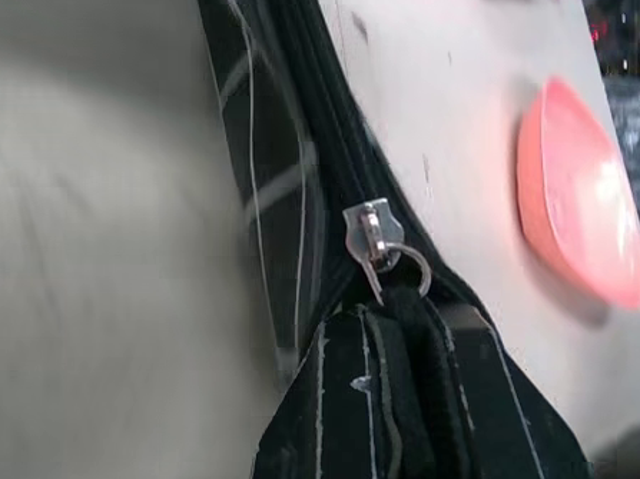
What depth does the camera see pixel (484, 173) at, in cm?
33.0 cm or so.
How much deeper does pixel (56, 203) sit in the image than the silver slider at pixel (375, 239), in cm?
Roughly 6.3 cm farther from the camera.
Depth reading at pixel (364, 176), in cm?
Close to 9.7 cm.
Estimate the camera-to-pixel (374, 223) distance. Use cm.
Somewhere near 9.2 cm.
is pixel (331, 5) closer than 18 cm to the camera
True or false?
false
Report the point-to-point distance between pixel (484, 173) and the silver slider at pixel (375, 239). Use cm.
Estimated: 25.7 cm.
